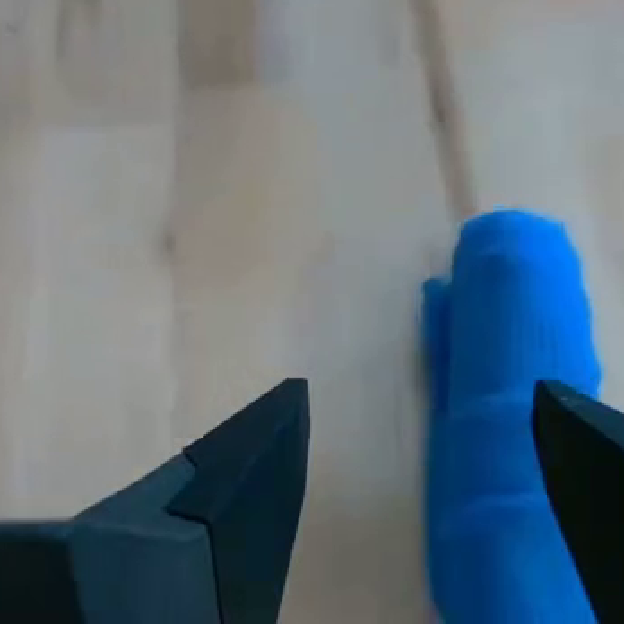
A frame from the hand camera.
Input: I'm aiming for the blue cloth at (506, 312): left or right from here? Tell me briefly.
Output: Easy: right.
Input: What is the distance between the camera and the blue cloth? Roughly is fine. Tell me briefly.
Output: Its depth is about 6 in.
